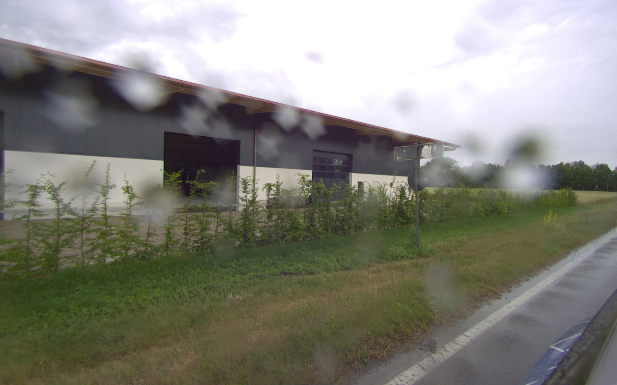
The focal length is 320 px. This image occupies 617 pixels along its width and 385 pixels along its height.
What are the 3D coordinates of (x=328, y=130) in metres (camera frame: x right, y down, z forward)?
(2.50, -5.73, 32.52)

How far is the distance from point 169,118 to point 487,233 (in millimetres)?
20263

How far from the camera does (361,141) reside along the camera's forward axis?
118 ft

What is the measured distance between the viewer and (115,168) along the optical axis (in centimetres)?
2022

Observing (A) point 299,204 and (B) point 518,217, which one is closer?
(A) point 299,204

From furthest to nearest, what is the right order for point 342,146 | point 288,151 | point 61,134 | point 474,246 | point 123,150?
point 342,146, point 288,151, point 123,150, point 61,134, point 474,246

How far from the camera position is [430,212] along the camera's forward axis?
573 inches

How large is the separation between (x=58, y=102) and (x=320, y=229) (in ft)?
59.5

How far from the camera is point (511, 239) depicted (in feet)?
31.0

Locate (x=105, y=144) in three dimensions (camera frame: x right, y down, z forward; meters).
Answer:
(-12.36, -2.64, 19.80)

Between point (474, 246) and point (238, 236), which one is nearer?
point (238, 236)

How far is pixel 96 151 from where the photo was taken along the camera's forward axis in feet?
64.0

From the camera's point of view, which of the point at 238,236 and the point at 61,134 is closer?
the point at 238,236

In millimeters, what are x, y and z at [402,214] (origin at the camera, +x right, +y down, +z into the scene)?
(3805, 979, 12417)

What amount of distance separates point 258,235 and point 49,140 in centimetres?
1691

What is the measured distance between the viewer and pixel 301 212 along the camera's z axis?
354 inches

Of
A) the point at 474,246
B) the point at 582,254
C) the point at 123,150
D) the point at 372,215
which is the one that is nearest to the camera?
the point at 582,254

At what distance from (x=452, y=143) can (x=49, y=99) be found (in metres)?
39.2

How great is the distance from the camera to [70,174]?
18.7 m

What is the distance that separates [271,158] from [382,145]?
16.5 meters

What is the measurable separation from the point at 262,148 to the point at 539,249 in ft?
73.4

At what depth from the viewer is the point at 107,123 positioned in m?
19.9

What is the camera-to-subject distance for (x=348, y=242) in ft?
30.2
